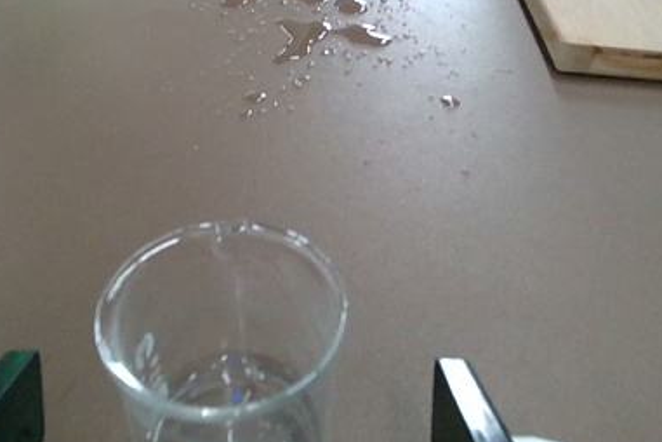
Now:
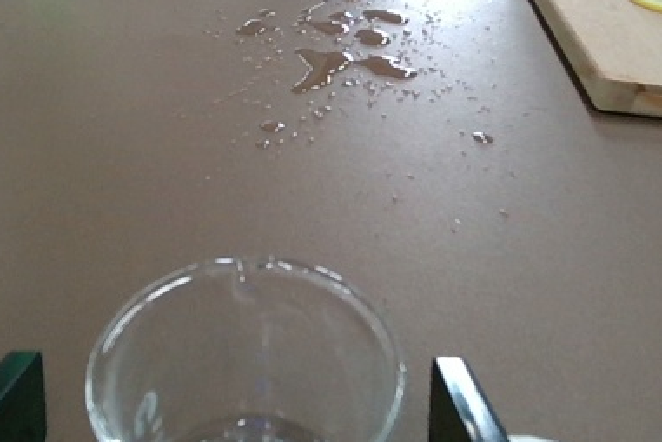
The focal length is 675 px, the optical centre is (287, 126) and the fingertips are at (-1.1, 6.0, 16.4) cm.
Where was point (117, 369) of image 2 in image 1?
[119, 316]
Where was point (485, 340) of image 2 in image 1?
[441, 286]
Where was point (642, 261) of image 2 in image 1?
[587, 212]
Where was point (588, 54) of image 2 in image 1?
[551, 18]
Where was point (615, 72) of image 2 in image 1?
[575, 35]
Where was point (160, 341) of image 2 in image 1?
[153, 294]
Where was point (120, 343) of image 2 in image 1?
[120, 295]
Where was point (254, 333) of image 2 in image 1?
[231, 285]
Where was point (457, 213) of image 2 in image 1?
[423, 172]
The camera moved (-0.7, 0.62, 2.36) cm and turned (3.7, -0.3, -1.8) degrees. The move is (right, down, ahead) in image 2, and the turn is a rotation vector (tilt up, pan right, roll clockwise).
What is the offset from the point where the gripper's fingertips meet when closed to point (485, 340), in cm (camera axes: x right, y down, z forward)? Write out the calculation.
In image 1: (441, 286)
Lens distortion: small
With the camera's turn undone = (441, 286) rotated by (-3.7, 0.3, 1.8) degrees = (442, 338)
Parallax in x = 442 - 485 = -43 px
Pixels from centre = 442 - 287 = 155 px
Depth = (focal length * move right - pixels from centre * move ahead) / parallax = (675 * (-0.7) - 155 * 2.36) / (-43) = (-472.5 - 365.8) / (-43) = -838.3 / (-43) = 19.5 cm
Right of the camera = (x - centre x) * depth / focal length = (485 - 287) * 19.5 / 675 = 5.7 cm
Down from the camera = (y - centre y) * depth / focal length = (340 - 126) * 19.5 / 675 = 6.2 cm
Offset = (right, down, depth) - fingertips = (5.7, 6.2, 19.5) - (-1.1, 6.0, 16.4) = (6.8, 0.2, 3.1) cm
Between the fingers? no
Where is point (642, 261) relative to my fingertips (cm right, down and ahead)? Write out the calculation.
In image 1: (587, 212)
Lens distortion: small
With the camera's turn undone = (587, 212) rotated by (-3.7, 0.3, 1.8) degrees = (591, 267)
Parallax in x = 591 - 642 = -51 px
Pixels from centre = 591 - 287 = 304 px
Depth = (focal length * move right - pixels from centre * move ahead) / parallax = (675 * (-0.7) - 304 * 2.36) / (-51) = (-472.5 - 717.44) / (-51) = -1189.94 / (-51) = 23.3 cm
Right of the camera: about 12.4 cm
Down from the camera: about 4.7 cm
Offset = (right, down, depth) - fingertips = (12.4, 4.7, 23.3) - (-1.1, 6.0, 16.4) = (13.5, -1.3, 6.9) cm
Between the fingers? no
